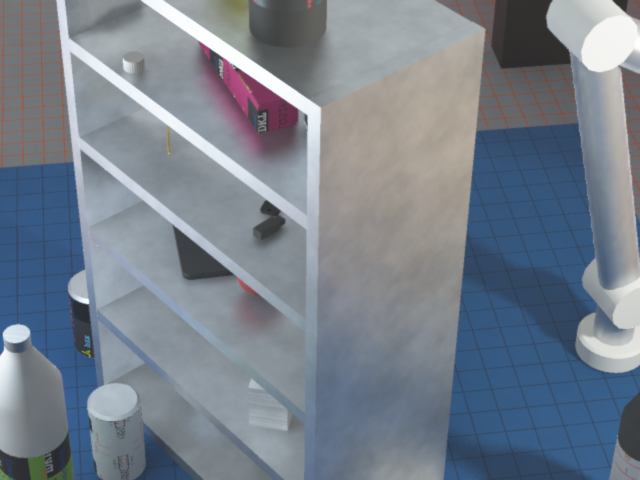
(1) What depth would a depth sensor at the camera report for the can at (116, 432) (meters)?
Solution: 1.96 meters.
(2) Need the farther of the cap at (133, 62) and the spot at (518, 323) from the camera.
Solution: The spot at (518, 323).
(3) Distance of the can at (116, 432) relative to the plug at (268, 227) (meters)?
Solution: 0.39 meters.
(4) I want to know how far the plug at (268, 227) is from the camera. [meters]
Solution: 1.73 meters.
